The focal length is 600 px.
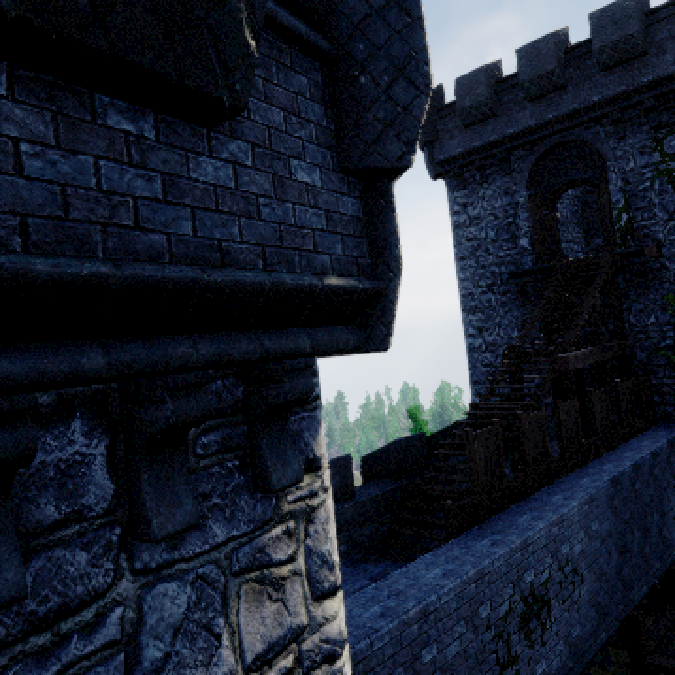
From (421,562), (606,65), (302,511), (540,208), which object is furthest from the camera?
(540,208)

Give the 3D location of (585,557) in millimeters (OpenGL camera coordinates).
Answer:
(4708, -4212, -12228)

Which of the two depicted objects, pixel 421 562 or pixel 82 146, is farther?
pixel 421 562

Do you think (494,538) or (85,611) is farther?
(494,538)

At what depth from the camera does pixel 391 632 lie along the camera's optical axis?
7634 millimetres

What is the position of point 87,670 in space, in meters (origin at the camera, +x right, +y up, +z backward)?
(-1.19, -1.57, -2.81)

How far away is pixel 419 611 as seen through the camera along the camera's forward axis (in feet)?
26.6

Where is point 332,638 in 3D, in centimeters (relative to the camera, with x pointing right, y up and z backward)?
(-6, -222, -456)

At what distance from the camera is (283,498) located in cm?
422

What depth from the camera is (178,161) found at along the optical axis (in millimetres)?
2961

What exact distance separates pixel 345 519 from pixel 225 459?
32.5 ft

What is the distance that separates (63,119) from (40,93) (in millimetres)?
128

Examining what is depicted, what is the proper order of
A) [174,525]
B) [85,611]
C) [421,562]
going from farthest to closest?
[421,562] → [174,525] → [85,611]

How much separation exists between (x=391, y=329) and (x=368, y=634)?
4.55 metres

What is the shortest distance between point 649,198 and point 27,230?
2081 cm

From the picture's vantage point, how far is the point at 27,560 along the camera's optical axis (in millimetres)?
2599

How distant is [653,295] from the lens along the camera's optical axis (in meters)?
19.7

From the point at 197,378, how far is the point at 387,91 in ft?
8.82

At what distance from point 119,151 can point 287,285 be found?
1.26m

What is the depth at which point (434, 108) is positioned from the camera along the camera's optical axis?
24336 millimetres

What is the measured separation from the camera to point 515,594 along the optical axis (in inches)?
395

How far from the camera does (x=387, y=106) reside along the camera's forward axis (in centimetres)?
445

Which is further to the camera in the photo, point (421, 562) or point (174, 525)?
point (421, 562)
